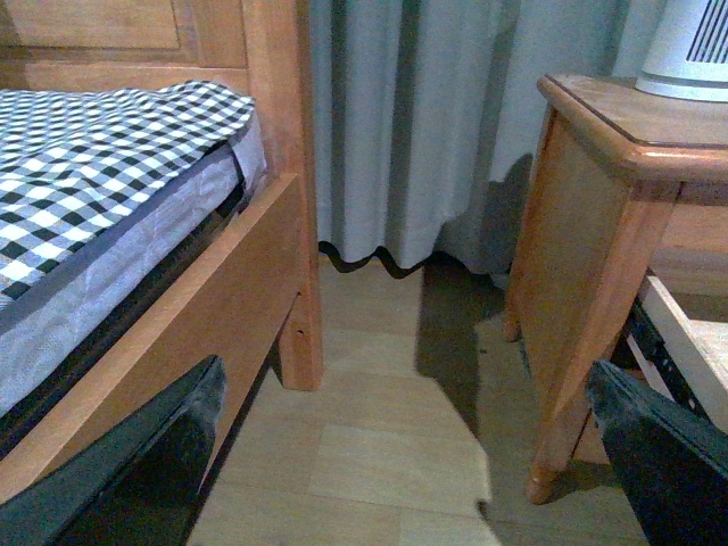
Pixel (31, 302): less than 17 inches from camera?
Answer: yep
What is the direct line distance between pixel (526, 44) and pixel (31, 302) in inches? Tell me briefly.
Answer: Pixel (526, 44) and pixel (31, 302) sit about 32.3 inches from each other.
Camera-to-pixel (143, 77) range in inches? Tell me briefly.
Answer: The estimated depth of pixel (143, 77) from the camera is 21.4 inches.
